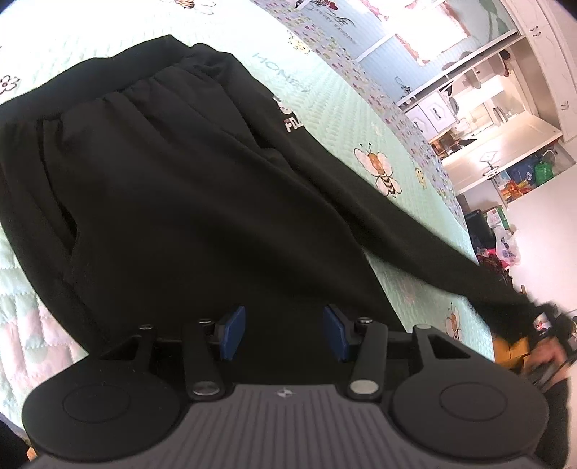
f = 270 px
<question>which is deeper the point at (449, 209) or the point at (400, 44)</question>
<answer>The point at (400, 44).</answer>
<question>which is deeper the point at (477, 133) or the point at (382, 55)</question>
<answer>The point at (477, 133).</answer>
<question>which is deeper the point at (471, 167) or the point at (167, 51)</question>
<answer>The point at (471, 167).</answer>
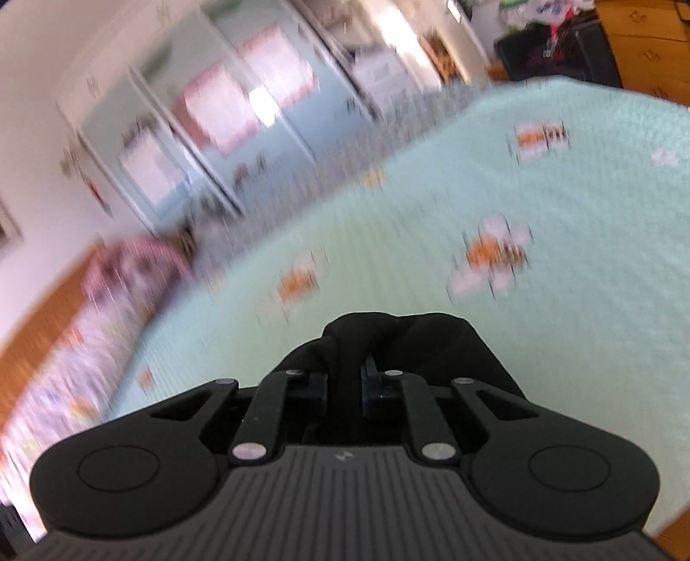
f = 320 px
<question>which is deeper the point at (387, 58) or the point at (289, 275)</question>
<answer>The point at (387, 58).</answer>
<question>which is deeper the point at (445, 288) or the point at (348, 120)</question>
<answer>The point at (348, 120).</answer>
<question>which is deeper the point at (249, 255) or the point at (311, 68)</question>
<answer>The point at (311, 68).</answer>
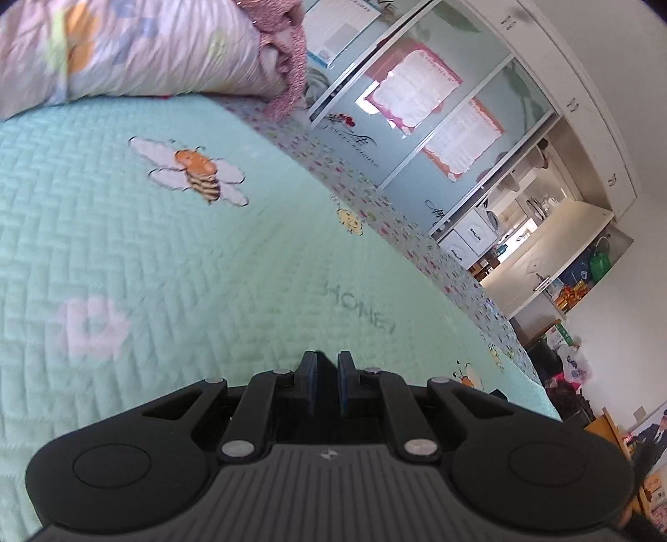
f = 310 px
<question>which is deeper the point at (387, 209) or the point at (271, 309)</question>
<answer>The point at (387, 209).</answer>
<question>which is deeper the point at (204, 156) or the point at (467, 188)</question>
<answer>The point at (467, 188).</answer>
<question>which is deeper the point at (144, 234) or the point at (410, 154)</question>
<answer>The point at (410, 154).</answer>
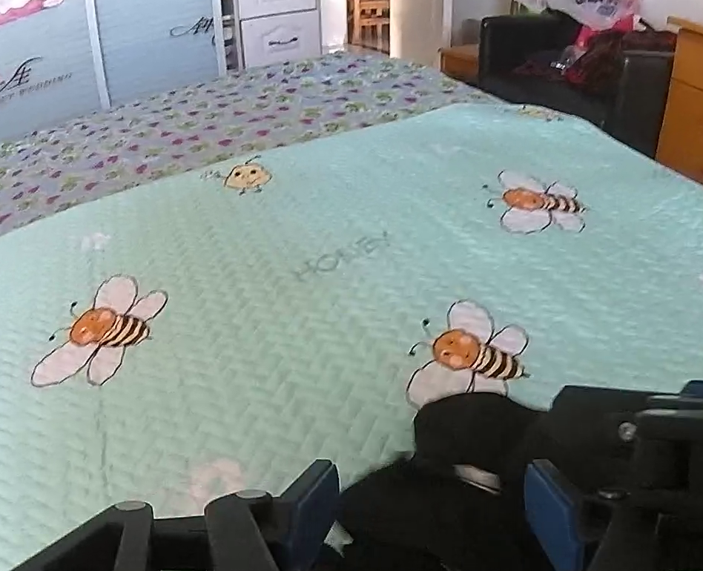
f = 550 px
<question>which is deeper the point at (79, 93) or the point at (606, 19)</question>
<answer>The point at (79, 93).</answer>
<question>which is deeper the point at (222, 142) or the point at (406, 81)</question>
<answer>The point at (406, 81).</answer>
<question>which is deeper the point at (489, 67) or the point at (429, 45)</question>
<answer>The point at (429, 45).</answer>
